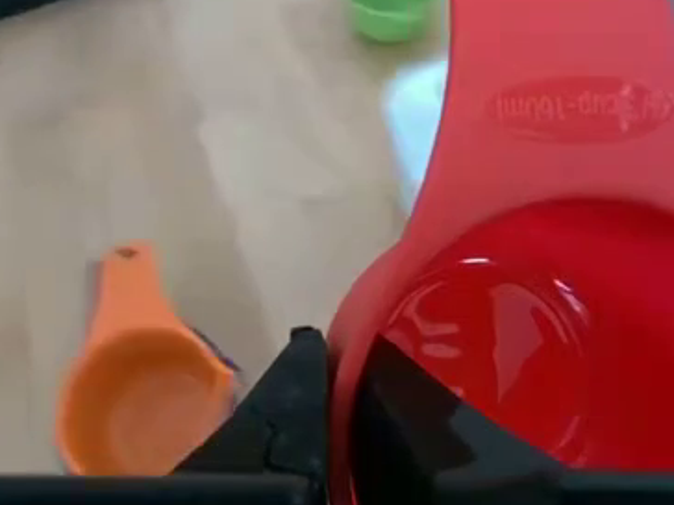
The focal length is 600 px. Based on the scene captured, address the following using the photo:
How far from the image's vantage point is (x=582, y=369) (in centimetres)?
12.6

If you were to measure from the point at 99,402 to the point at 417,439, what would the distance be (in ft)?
0.837

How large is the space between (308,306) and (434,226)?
10.22 inches

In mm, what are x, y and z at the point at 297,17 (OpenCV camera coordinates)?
(-33, -188, 478)

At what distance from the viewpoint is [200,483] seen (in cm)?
3.4

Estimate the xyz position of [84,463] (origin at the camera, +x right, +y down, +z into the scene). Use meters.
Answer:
(-0.111, 0.093, 0.252)

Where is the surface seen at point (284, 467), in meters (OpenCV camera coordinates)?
(-0.005, 0.021, 0.059)

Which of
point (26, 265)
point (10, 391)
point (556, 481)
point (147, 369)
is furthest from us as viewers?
point (26, 265)

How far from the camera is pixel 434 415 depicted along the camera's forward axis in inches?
2.84

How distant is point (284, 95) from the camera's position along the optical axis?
0.435m

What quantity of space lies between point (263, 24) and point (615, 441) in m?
0.432

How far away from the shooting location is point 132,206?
388 millimetres

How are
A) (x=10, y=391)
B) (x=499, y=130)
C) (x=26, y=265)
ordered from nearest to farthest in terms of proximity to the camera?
1. (x=499, y=130)
2. (x=10, y=391)
3. (x=26, y=265)

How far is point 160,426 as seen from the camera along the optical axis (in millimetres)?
291

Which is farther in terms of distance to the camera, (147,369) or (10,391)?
(10,391)

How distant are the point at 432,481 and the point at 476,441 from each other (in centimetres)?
1.0

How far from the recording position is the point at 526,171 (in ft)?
0.303

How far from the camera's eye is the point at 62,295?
356 mm

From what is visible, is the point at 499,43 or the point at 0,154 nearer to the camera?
the point at 499,43

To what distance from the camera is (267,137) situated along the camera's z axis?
41.3cm

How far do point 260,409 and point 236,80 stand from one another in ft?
1.336

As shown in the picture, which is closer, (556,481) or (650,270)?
(556,481)

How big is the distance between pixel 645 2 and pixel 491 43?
0.079ft
